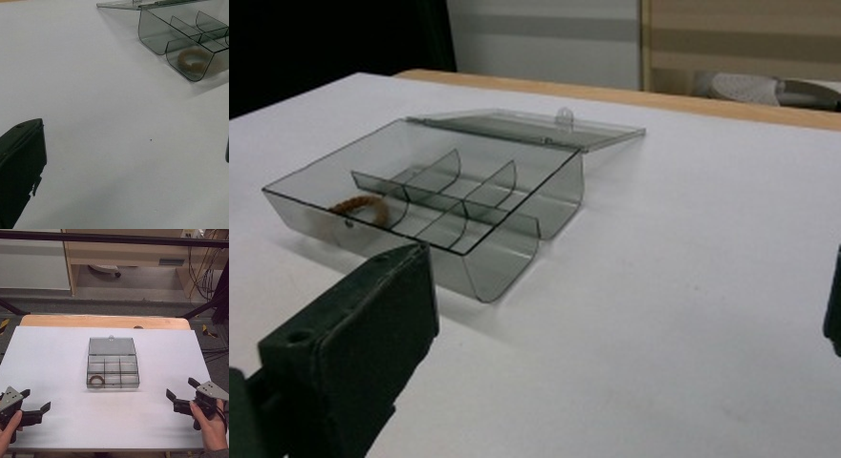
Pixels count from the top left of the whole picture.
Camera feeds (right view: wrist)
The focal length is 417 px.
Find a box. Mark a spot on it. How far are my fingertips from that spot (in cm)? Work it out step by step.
Where the fingertips would meet: pixel (624, 260), depth ≈ 11.2 cm
Box: pixel (436, 205), depth ≈ 29.7 cm
Ahead = object depth - fingertip depth = 29.7 - 11.2 = 18.5 cm
Right of the fingertips ≈ -12.0 cm
Down from the fingertips ≈ -2.6 cm
Distance = √(ahead² + right² + down²) = √(18.5² + (-12.0)² + (-2.6)²) = 22.2 cm
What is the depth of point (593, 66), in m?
1.547
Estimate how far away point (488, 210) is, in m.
0.274
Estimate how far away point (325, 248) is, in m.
0.292
